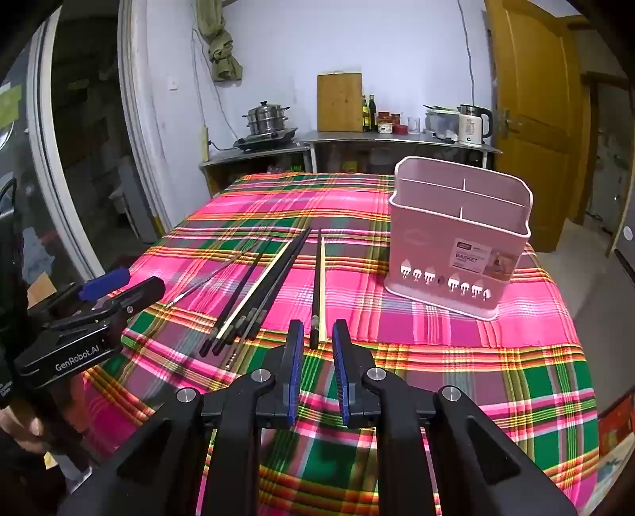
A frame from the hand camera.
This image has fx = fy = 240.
Tell me which of the spot at (x=235, y=348) and the spot at (x=214, y=226) is more distant from the lens. Use a full sentence.

Between the spot at (x=235, y=348) and the spot at (x=214, y=226), the one lying at greater depth is the spot at (x=214, y=226).

What's the distance between the worktop @ (x=456, y=357) and the pink basket @ (x=456, y=254)? Use a full sentence.

Going straight from the worktop @ (x=456, y=357) to the pink basket @ (x=456, y=254) covers 9.9cm.

From where this photo was taken, how far away is the worktop @ (x=456, y=357)? Use a full sentence.

Seen from the camera, the worktop @ (x=456, y=357) lies at a depth of 19.3cm.

